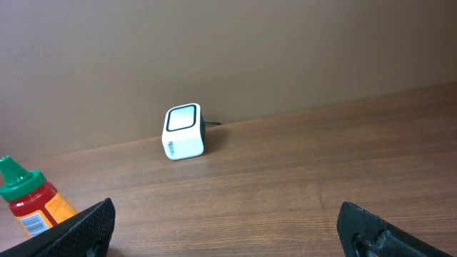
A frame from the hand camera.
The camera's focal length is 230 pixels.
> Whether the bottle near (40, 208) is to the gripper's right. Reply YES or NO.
NO
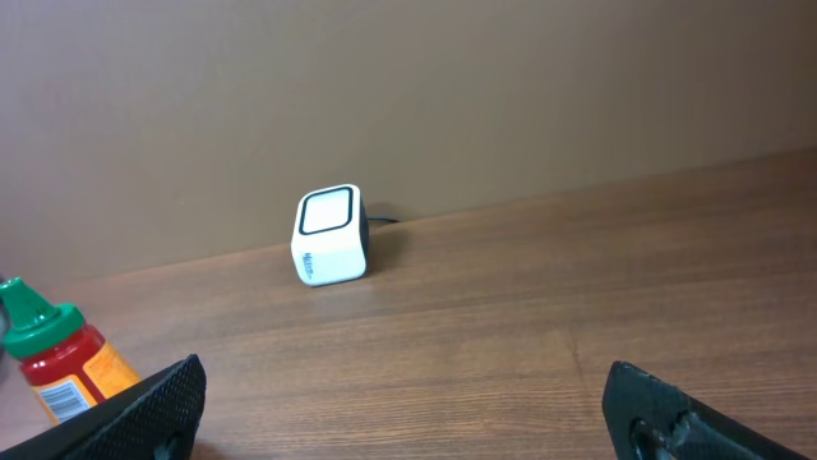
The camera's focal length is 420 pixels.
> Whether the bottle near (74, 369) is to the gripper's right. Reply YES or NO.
NO
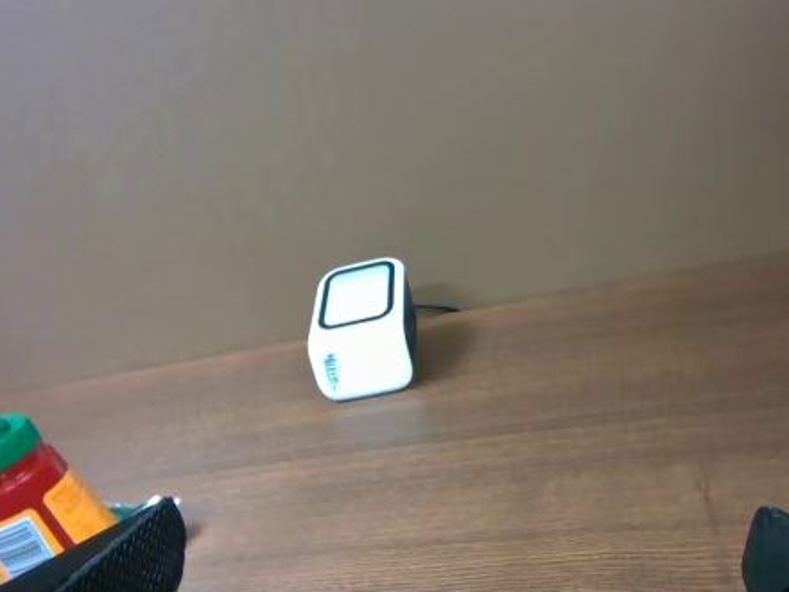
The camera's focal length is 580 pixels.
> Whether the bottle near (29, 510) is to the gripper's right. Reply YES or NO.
NO
